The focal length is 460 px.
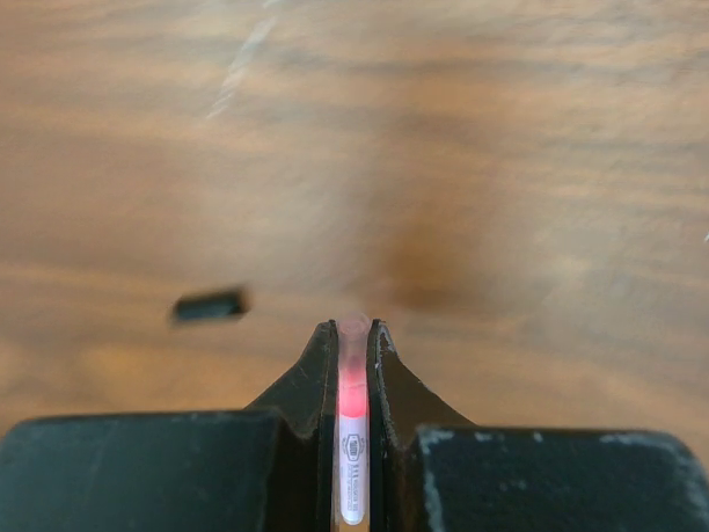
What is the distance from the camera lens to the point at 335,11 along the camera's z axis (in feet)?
0.485

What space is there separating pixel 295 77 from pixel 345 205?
48 millimetres

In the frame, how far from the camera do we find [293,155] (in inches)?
6.63

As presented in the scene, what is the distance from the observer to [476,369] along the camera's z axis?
0.615 feet

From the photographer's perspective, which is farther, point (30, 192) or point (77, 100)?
point (30, 192)

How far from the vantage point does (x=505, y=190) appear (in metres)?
0.158

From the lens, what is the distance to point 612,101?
142mm

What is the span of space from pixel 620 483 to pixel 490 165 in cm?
13.8

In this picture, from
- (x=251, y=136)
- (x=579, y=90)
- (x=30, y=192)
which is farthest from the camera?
(x=30, y=192)

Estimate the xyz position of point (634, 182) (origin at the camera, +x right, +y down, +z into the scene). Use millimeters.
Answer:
(92, -27, 149)

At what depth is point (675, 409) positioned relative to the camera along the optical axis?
177mm

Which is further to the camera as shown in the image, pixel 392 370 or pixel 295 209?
pixel 295 209

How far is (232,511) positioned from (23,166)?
217 millimetres

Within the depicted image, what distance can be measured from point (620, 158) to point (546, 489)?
147mm

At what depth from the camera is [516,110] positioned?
0.486 feet

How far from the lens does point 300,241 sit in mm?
181

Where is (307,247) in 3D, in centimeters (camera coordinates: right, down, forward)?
(-1.9, -0.7, 18.1)

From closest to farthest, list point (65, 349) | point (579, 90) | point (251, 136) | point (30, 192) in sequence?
1. point (579, 90)
2. point (251, 136)
3. point (30, 192)
4. point (65, 349)

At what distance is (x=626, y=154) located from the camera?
14.6cm

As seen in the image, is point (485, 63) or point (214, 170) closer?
point (485, 63)

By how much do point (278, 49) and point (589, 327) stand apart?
15.1 centimetres

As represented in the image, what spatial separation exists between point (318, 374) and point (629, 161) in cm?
12.3

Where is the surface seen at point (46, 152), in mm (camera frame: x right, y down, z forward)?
(-127, -47, 189)
